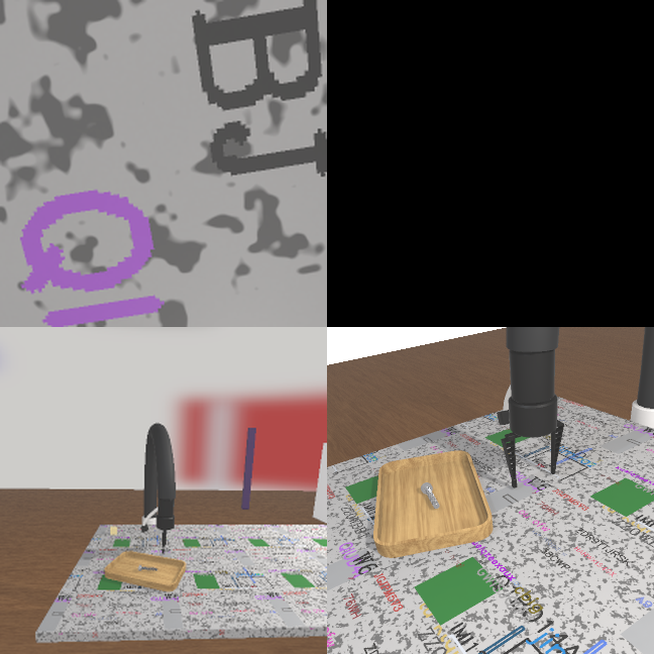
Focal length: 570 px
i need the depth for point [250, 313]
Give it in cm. 9.0 centimetres
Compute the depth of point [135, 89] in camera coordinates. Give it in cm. 8.2 centimetres
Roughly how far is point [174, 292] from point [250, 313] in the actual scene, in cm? 1.3 centimetres
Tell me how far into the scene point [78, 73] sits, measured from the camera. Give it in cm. 8.1 centimetres
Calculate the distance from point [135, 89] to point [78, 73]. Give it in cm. 0.8 centimetres
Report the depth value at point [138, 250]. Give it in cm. 8.7 centimetres
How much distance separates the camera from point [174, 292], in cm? 8.9 centimetres
